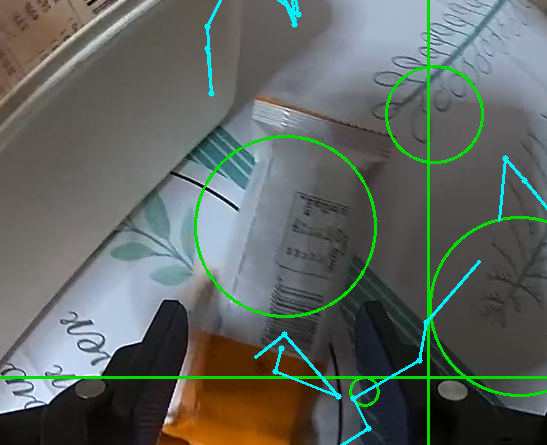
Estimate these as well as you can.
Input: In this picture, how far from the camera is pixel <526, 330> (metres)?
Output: 0.137 m
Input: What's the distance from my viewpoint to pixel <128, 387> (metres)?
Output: 0.078 m
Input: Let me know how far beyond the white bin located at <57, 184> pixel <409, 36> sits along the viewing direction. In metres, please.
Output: 0.084 m
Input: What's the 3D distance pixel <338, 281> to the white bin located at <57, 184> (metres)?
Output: 0.086 m
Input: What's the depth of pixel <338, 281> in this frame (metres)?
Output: 0.125 m
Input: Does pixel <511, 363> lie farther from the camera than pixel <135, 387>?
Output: yes
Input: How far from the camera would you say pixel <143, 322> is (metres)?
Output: 0.136 m
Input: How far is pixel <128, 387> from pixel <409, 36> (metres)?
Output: 0.186 m
